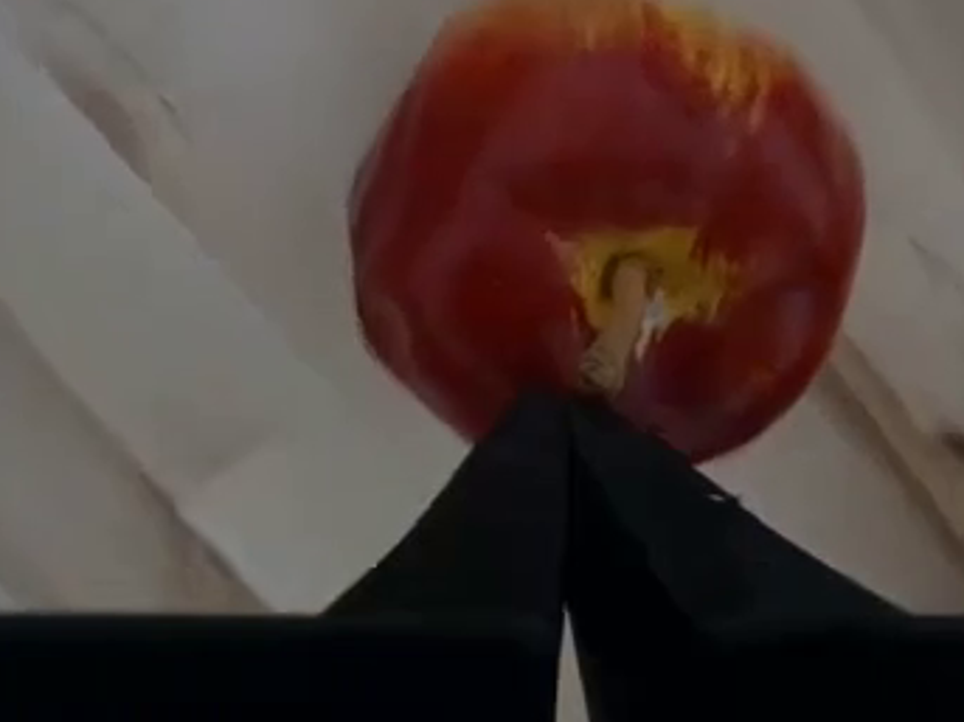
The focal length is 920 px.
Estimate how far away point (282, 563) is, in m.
0.217
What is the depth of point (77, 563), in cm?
21.7
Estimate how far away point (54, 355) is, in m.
0.204
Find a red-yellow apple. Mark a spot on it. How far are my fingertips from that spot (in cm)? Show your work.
Where the fingertips would meet: at (565, 426), depth ≈ 10.9 cm
Red-yellow apple: at (608, 206), depth ≈ 11.3 cm
Ahead = object depth - fingertip depth = 11.3 - 10.9 = 0.4 cm
Right of the fingertips ≈ 0.6 cm
Down from the fingertips ≈ -2.6 cm
Straight-line distance = √(ahead² + right² + down²) = √(0.4² + 0.6² + (-2.6)²) = 2.7 cm
